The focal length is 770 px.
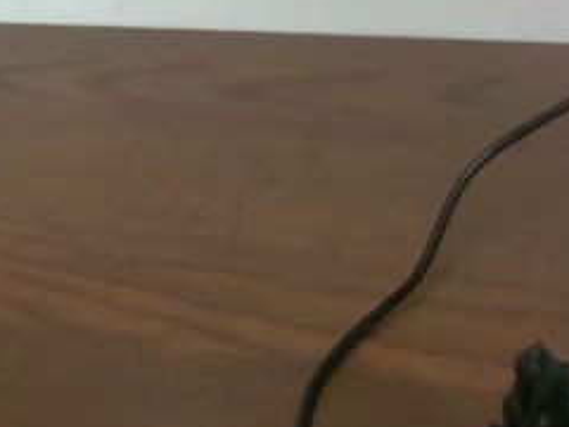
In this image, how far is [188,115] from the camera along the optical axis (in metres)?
0.507

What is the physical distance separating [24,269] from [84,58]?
10.01 inches

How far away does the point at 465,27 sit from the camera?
60.3 centimetres

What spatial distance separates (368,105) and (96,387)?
0.282 m

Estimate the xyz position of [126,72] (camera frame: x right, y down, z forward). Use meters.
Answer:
(-0.116, -0.104, 0.557)

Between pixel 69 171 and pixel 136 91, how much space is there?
0.109 meters

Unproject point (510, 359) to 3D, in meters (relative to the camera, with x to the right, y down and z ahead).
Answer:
(0.087, 0.058, 0.344)

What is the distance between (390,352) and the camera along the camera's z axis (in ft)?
1.123

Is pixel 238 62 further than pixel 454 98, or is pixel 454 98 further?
pixel 238 62

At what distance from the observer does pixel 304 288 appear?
0.373 m

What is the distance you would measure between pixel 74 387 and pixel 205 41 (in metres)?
0.356

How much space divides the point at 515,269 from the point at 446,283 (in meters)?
0.034

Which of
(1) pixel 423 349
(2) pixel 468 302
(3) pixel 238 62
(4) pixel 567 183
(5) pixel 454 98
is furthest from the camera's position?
(3) pixel 238 62

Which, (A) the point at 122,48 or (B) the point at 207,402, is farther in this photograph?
(A) the point at 122,48

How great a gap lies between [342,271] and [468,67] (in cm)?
24.4

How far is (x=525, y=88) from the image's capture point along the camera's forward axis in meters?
0.541

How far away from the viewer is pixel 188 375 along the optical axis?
32.3cm

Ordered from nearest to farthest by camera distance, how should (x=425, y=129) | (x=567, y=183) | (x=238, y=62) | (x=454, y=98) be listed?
1. (x=567, y=183)
2. (x=425, y=129)
3. (x=454, y=98)
4. (x=238, y=62)

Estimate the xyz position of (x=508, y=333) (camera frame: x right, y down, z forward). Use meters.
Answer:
(0.090, 0.049, 0.356)

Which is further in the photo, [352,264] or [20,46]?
[20,46]

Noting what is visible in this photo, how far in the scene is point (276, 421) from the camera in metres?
0.308

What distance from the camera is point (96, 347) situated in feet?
1.088

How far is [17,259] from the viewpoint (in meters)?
0.376
